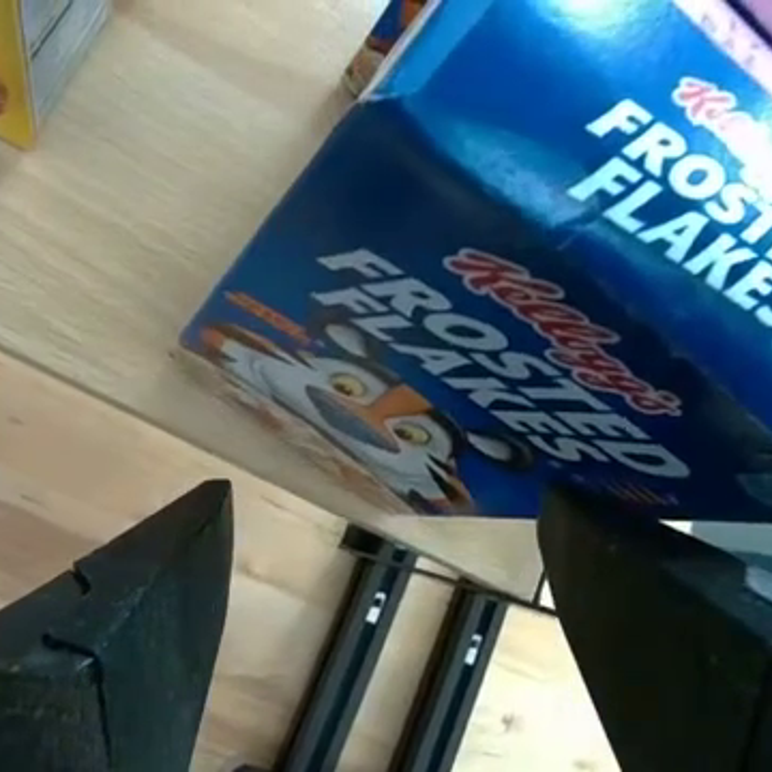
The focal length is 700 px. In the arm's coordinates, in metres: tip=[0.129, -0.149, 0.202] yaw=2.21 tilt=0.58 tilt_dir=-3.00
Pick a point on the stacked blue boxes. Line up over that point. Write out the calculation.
Stacked blue boxes: pixel (597, 279)
Where the gripper would land: (283, 497)
Error right in the picture ≈ -0.004 m
Error up in the picture ≈ 0.020 m
Picture right, in the arm's axes = (cos(yaw), sin(yaw)) = (cos(2.21), sin(2.21)) = (-0.597, 0.803)
Picture up, in the arm's axes = (-sin(yaw), cos(yaw)) = (-0.803, -0.597)
Move = error right × picture right + error up × picture up = -0.004 × (-0.597, 0.803) + 0.020 × (-0.803, -0.597) = (-0.014, -0.015) m
New position = tip + move = (0.129, -0.149) + (-0.014, -0.015) = (0.115, -0.164) m
Distance to move = √((-0.014)² + (-0.015)²) = 0.021 m
Lined up before the move (within 0.02 m)? 0.021 ≥ 0.02, so no
